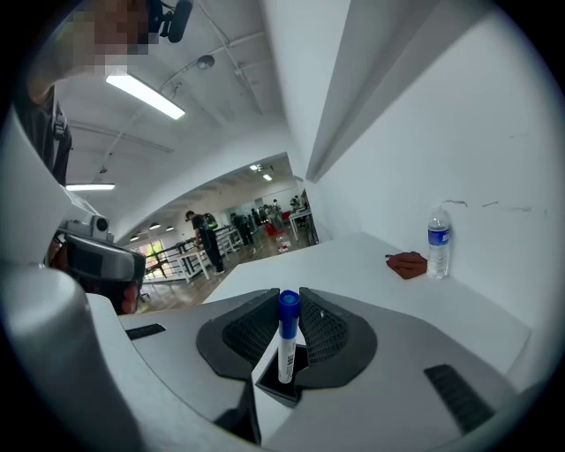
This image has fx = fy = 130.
Q: Which sits in front relative to the camera, the point at x=341, y=168 or the point at x=184, y=292? Tell me briefly.
A: The point at x=341, y=168, I think.
Q: Does the camera see the point at x=273, y=182 at a greater distance than the point at x=198, y=282?
A: Yes
Q: Tell me which of the point at x=203, y=247 and the point at x=256, y=228 is more distant from the lens. Answer in a sentence.
A: I'd go with the point at x=256, y=228.
Q: From the camera, how far is the point at x=378, y=274? Answer in a sentence.
A: The depth is 40 cm.
